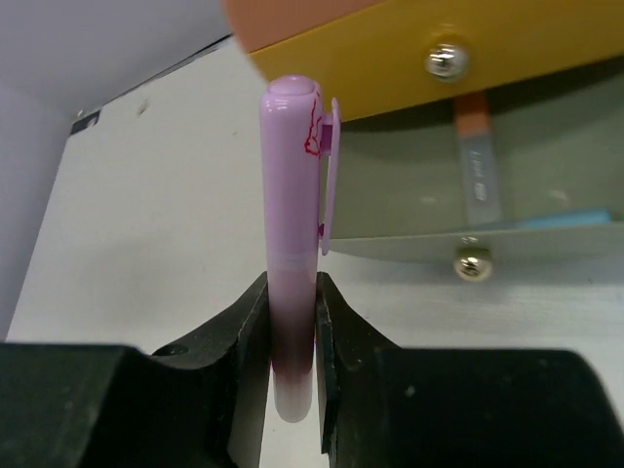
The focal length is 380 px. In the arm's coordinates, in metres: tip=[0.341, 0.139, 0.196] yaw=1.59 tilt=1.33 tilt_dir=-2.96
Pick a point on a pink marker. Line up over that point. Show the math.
Pink marker: at (299, 134)
Going straight down, the gripper lands at: (435, 339)
Offset right in the picture: about 0.045 m (measured parallel to the ground, though from here the point appears left of the landing spot)
Offset up in the picture: about 0.011 m
Picture right, in the arm's axes = (cos(yaw), sin(yaw)) = (cos(1.59), sin(1.59)) = (-0.019, 1.000)
Picture up, in the arm's axes = (-sin(yaw), cos(yaw)) = (-1.000, -0.019)
Move = offset right * picture right + offset up * picture up = 0.045 * (-0.019, 1.000) + 0.011 * (-1.000, -0.019) = (-0.012, 0.045) m
New position = tip + move = (0.341, 0.139) + (-0.012, 0.045) = (0.329, 0.184) m
Distance to move = sqrt((-0.012)^2 + 0.045^2) = 0.047 m
Lined up already (within 0.02 m)? 0.047 >= 0.02, so no
